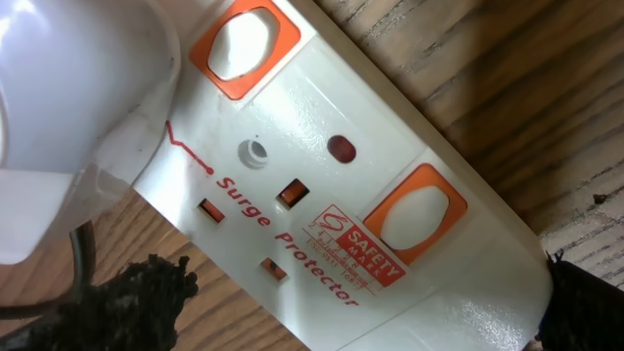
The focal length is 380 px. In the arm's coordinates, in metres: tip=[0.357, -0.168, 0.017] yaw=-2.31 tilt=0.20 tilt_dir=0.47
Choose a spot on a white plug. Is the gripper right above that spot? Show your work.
White plug: pixel (57, 109)
Spot straight below the gripper: (364, 279)
Gap right in the picture: about -0.043 m
Gap up in the picture: about 0.050 m
Picture right, in the arm's axes = (cos(yaw), sin(yaw)) = (cos(-2.31), sin(-2.31)) = (-0.674, -0.739)
Picture up, in the arm's axes = (-sin(yaw), cos(yaw)) = (0.739, -0.674)
Move = gap right * picture right + gap up * picture up = -0.043 * (-0.674, -0.739) + 0.050 * (0.739, -0.674) = (0.066, -0.002) m
Target = tip + move = (0.357, -0.168) + (0.066, -0.002) = (0.423, -0.170) m
Distance to move = sqrt(0.066^2 + (-0.002)^2) = 0.066 m
Lined up (within 0.02 m)? 0.066 >= 0.02, so no
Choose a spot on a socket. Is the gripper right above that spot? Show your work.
Socket: pixel (333, 201)
Spot straight below the gripper: (364, 279)
Gap right in the picture: about -0.007 m
Gap up in the picture: about 0.022 m
Picture right, in the arm's axes = (cos(yaw), sin(yaw)) = (cos(-2.31), sin(-2.31)) = (-0.674, -0.739)
Picture up, in the arm's axes = (-sin(yaw), cos(yaw)) = (0.739, -0.674)
Move = gap right * picture right + gap up * picture up = -0.007 * (-0.674, -0.739) + 0.022 * (0.739, -0.674) = (0.021, -0.010) m
Target = tip + move = (0.357, -0.168) + (0.021, -0.010) = (0.378, -0.178) m
Distance to move = sqrt(0.021^2 + (-0.010)^2) = 0.023 m
Lined up (within 0.02 m)? 0.023 >= 0.02, so no
